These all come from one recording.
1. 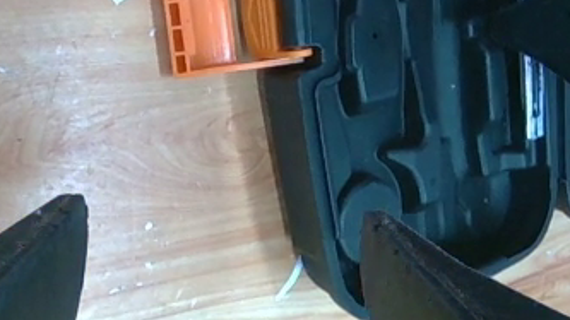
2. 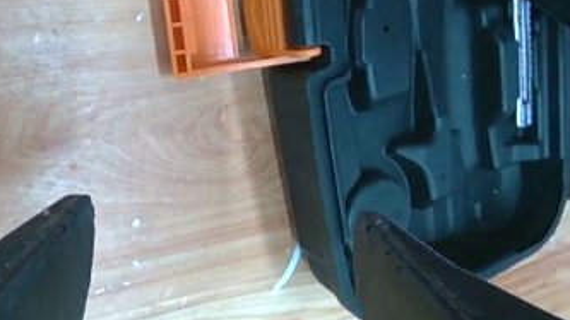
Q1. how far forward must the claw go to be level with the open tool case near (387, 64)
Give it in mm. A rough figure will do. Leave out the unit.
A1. 102

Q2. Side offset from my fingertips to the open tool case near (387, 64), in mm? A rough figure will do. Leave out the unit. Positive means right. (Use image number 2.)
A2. 60

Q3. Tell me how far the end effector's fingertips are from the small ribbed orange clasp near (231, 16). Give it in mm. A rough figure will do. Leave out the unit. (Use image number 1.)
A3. 112

